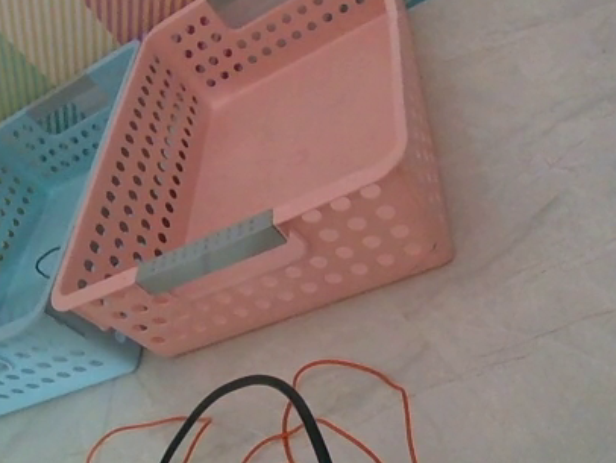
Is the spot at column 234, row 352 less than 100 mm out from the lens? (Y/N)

N

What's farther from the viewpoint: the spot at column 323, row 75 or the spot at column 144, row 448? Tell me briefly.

I think the spot at column 323, row 75.

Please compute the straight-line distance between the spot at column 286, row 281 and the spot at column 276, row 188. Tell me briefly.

Somewhere around 126 mm.

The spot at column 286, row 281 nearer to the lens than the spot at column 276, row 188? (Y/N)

Y

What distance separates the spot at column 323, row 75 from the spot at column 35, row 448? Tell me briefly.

Roughly 341 mm in a straight line.

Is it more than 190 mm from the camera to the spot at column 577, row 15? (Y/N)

Y

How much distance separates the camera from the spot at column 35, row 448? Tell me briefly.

389 mm from the camera.

